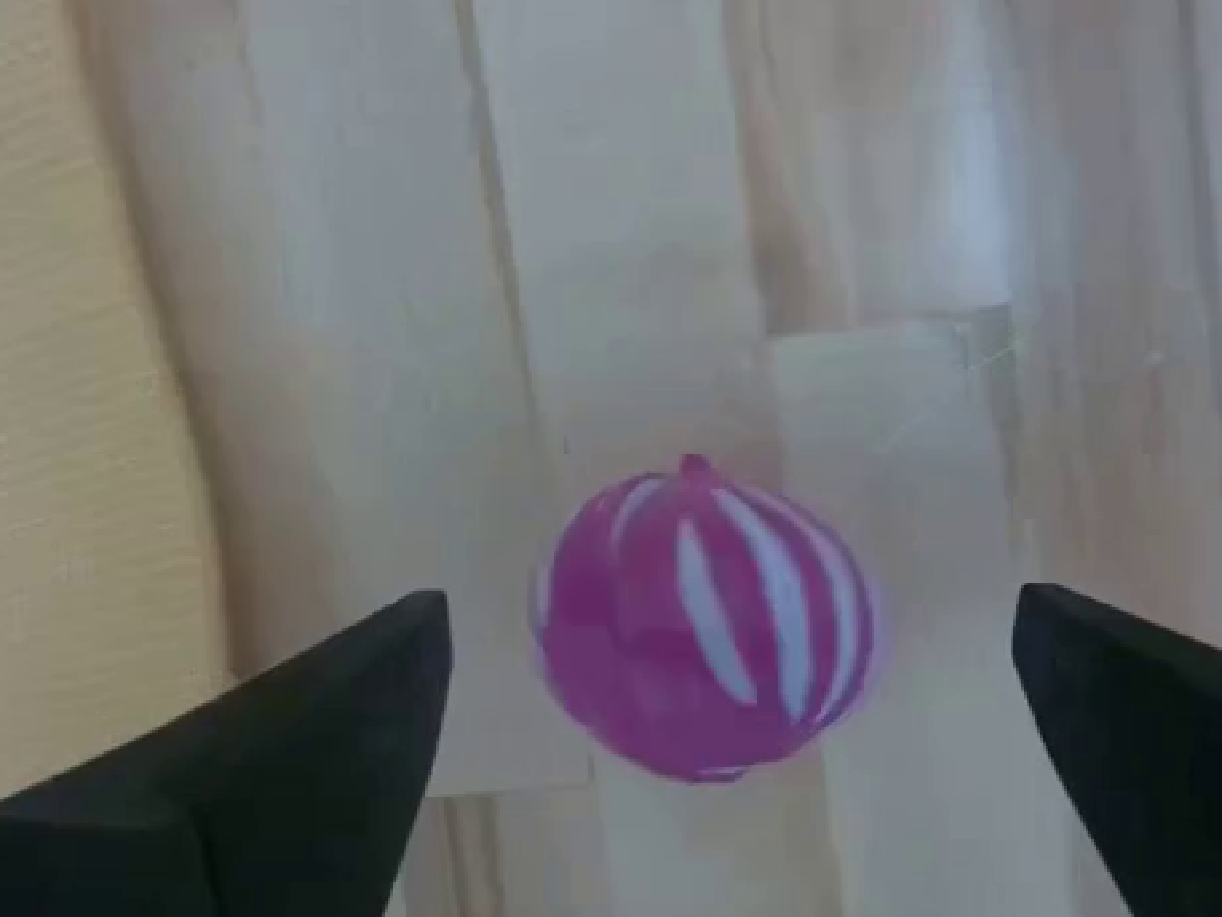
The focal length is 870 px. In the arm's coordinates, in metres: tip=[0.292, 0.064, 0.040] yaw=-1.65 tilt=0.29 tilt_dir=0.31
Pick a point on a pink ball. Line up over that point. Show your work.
Pink ball: at (707, 616)
Where the gripper would land: (739, 606)
Error right in the picture ≈ -0.004 m
Error up in the picture ≈ -0.001 m
Picture right, in the arm's axes = (cos(yaw), sin(yaw)) = (cos(-1.65), sin(-1.65)) = (-0.079, -0.997)
Picture up, in the arm's axes = (-sin(yaw), cos(yaw)) = (0.997, -0.079)
Move = error right * picture right + error up * picture up = -0.004 * (-0.079, -0.997) + (-0.001) * (0.997, -0.079) = (-0.001, 0.004) m
Goal = tip + move = (0.292, 0.064) + (-0.001, 0.004) = (0.291, 0.068) m
Length of the move = sqrt((-0.001)^2 + 0.004^2) = 0.004 m
Lined up to begin with (within 0.02 m)? 0.004 < 0.02, so yes
